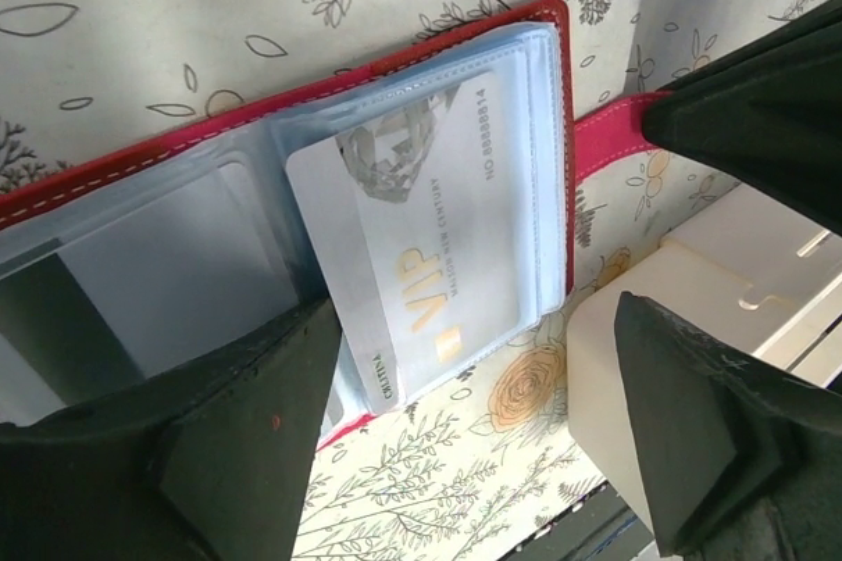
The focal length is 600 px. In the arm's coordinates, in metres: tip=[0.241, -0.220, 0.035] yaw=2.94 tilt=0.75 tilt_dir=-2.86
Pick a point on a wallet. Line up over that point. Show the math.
Wallet: pixel (95, 277)
Where the gripper would land: (445, 281)
Offset right in the image ≈ -0.073 m
Offset up in the image ≈ 0.031 m
Image right, in the arm's axes = (cos(yaw), sin(yaw)) = (cos(2.94), sin(2.94)) = (-0.980, 0.200)
Image up, in the arm's axes = (-sin(yaw), cos(yaw)) = (-0.200, -0.980)
Move = offset right × image right + offset up × image up = -0.073 × (-0.980, 0.200) + 0.031 × (-0.200, -0.980) = (0.065, -0.045) m
Goal = tip + move = (0.241, -0.220) + (0.065, -0.045) = (0.306, -0.265) m
Distance to move = √(0.065² + (-0.045)²) = 0.079 m
Lined up to begin with (within 0.02 m)? 0.079 ≥ 0.02, so no
